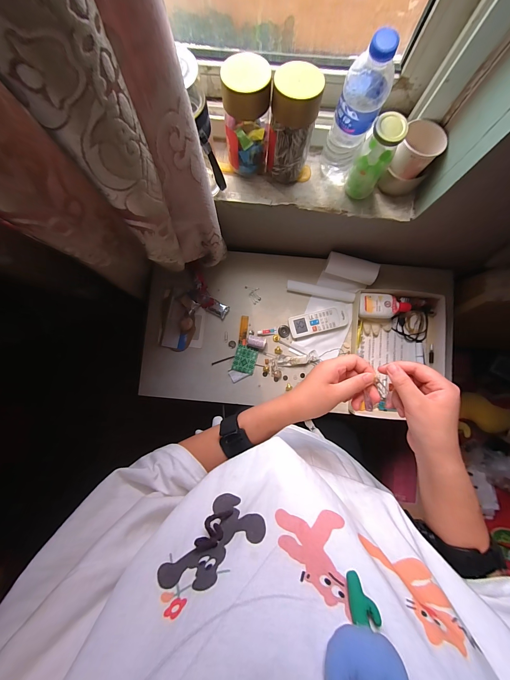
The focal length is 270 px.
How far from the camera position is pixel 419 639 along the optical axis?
172 millimetres

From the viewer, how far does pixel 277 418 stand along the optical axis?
33.9 centimetres

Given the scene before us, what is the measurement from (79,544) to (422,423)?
0.363 m

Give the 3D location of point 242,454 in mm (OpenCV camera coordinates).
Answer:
(-14, 137, 320)

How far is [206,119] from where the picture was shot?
0.378 meters

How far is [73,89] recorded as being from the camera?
168 millimetres

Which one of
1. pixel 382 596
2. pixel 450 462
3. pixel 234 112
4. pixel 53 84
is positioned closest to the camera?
pixel 53 84

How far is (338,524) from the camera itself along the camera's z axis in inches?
9.60

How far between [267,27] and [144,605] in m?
0.710

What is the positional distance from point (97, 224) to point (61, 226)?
5.8 cm

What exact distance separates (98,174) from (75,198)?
166mm

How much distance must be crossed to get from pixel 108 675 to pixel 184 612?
0.045m

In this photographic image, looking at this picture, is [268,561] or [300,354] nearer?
[268,561]

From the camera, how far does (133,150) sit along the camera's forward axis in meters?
0.234

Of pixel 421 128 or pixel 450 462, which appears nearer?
pixel 450 462

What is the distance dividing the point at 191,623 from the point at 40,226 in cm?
43.8

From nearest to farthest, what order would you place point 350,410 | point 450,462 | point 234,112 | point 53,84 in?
point 53,84 → point 450,462 → point 234,112 → point 350,410

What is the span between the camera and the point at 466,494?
0.282 m

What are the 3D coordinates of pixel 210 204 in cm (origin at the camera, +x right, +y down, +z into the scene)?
(-6.6, -20.0, 39.5)

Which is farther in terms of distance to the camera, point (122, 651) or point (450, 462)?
point (450, 462)

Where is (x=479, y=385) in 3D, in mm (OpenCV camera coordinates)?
(758, 152, 900)

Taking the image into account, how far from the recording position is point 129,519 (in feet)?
0.793

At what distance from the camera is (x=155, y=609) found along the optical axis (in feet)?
0.601
